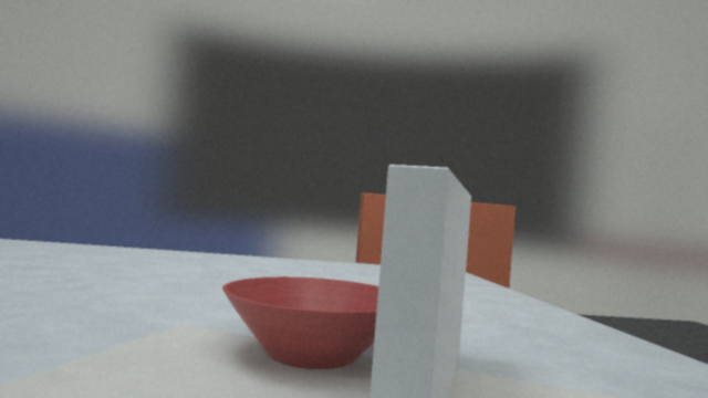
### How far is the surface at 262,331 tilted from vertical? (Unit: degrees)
39°.

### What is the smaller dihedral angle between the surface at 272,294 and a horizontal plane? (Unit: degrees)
53°.

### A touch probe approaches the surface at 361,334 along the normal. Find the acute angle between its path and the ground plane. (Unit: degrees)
38°.

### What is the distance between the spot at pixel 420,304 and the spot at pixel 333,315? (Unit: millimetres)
132 millimetres.

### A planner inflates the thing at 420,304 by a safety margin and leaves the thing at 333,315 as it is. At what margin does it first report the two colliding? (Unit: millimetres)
11 millimetres.

